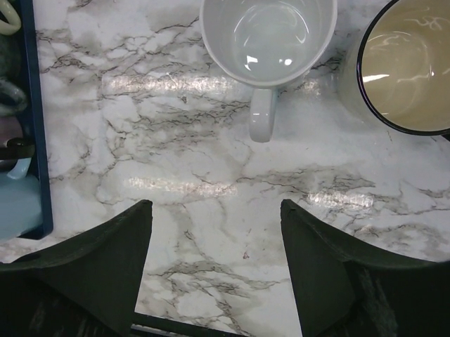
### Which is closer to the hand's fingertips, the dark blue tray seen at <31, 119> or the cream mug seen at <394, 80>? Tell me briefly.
It's the cream mug that's closer.

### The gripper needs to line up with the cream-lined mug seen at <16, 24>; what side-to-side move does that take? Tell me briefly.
My estimate is 8.1 inches to the left.

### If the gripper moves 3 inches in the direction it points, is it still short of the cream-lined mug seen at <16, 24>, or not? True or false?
true

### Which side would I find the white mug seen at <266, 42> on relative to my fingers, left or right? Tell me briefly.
Pretty sure it's right.

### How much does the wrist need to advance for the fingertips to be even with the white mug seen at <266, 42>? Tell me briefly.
Looks like 7.0 inches.

